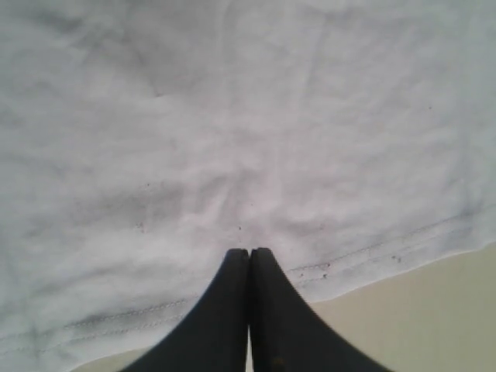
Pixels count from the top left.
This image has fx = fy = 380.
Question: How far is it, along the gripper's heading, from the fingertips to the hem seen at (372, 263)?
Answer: 73 millimeters

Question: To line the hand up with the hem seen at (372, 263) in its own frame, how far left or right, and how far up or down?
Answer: Right 66 millimeters / down 44 millimeters

